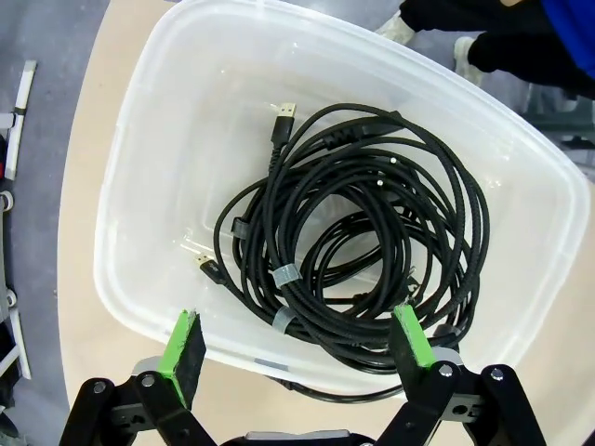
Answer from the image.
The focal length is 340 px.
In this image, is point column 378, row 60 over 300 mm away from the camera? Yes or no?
No
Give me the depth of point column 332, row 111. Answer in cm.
Maybe 24.3 cm.
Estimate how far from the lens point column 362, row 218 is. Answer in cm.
The depth is 27.2 cm.
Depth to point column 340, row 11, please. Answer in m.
I'd say 1.017 m.
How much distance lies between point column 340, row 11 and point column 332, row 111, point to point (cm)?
104.1 cm or so.
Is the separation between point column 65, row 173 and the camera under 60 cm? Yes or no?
Yes
